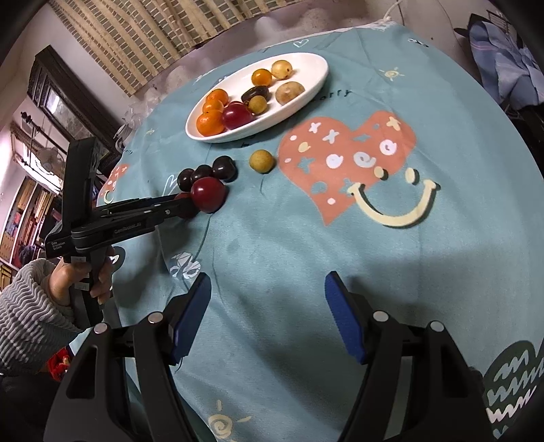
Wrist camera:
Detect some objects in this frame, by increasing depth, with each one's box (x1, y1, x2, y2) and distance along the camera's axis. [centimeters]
yellow round fruit: [249, 150, 275, 174], 21.2 cm
black plum: [212, 155, 237, 182], 23.2 cm
brown potato: [275, 81, 305, 105], 23.3 cm
black plum: [191, 164, 213, 184], 24.3 cm
black plum: [177, 168, 194, 192], 25.4 cm
yellow round fruit: [248, 95, 268, 115], 26.2 cm
white oval plate: [185, 52, 328, 143], 27.2 cm
yellow round fruit: [271, 60, 293, 80], 28.7 cm
clear plastic bag: [123, 66, 191, 131], 97.2 cm

